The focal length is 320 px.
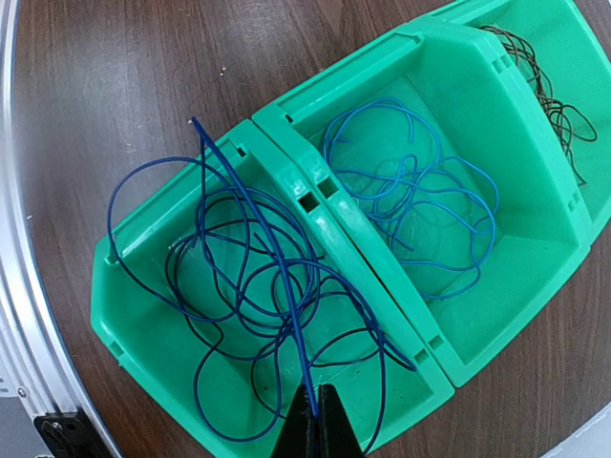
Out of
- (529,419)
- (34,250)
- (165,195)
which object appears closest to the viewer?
(165,195)

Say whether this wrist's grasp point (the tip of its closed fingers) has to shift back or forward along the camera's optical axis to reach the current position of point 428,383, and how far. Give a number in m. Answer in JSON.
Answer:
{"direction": "forward", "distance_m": 0.046}

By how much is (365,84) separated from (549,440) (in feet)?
1.418

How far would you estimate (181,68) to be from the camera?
0.635 ft

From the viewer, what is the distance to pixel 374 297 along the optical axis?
0.437 feet

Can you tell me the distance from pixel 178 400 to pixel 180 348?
39 mm

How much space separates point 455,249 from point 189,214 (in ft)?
0.590

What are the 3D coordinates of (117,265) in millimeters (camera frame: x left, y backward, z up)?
(106, -157, -21)

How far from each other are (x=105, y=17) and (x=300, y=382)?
317mm

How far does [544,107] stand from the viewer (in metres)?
0.211

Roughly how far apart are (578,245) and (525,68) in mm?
161

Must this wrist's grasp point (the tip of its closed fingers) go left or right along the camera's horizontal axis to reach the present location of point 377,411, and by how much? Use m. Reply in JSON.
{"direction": "right", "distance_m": 0.035}

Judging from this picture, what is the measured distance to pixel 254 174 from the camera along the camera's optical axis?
178 millimetres

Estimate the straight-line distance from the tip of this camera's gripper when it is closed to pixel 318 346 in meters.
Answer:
0.124

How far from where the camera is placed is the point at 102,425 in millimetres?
201

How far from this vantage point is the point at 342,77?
0.165 meters

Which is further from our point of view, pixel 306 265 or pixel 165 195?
pixel 306 265

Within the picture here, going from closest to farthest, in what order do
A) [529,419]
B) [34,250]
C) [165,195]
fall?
1. [165,195]
2. [34,250]
3. [529,419]

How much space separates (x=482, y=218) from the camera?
0.219m

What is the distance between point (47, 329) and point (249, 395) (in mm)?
173

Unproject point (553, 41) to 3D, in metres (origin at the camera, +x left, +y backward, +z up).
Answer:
(-0.191, -0.175, 0.146)

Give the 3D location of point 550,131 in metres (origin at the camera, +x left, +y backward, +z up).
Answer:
(-0.132, -0.139, 0.053)

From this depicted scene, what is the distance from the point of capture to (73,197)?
0.190m

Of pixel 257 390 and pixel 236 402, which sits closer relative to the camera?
pixel 236 402

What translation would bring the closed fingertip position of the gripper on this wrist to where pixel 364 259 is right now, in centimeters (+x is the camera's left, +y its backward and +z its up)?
(-2.1, -4.2, 4.1)

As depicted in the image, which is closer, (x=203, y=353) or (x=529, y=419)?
(x=203, y=353)

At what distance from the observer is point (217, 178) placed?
15.8 cm
